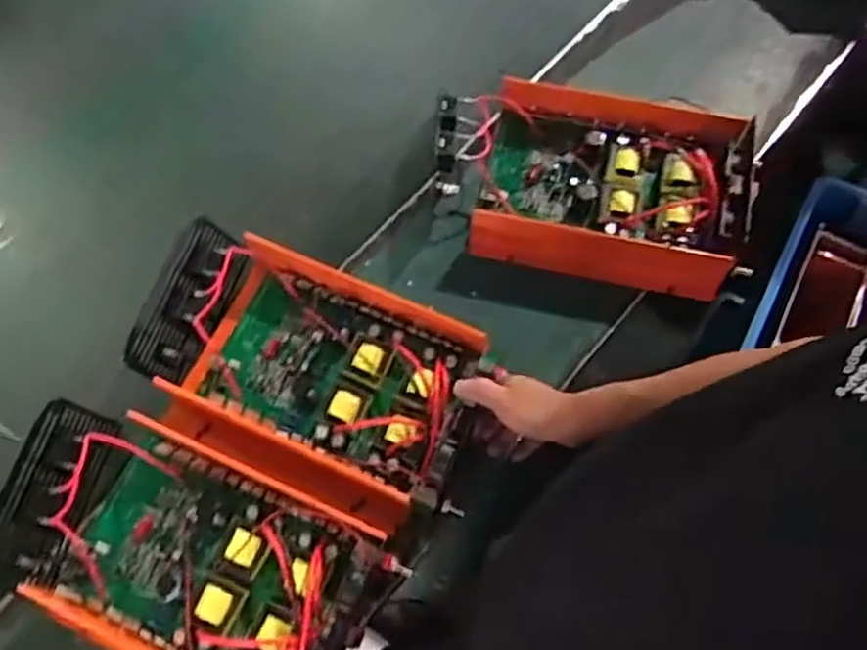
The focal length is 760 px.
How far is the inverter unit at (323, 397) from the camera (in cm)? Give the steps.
Edge pixels: (153, 373), (437, 499)
Real span ~ 33.4 cm
Span in pixels = sqrt((437 - 153)**2 + (499 - 373)**2) = 311 px
Depth = focal length * real span / span in pixels = 760 * 33.4 / 311 = 81.6 cm
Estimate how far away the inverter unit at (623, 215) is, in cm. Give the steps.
Edge pixels: (458, 157), (750, 211)
Real span ~ 34.6 cm
Span in pixels = sqrt((750 - 458)**2 + (211 - 157)**2) = 297 px
Depth = focal length * real span / span in pixels = 760 * 34.6 / 297 = 88.5 cm
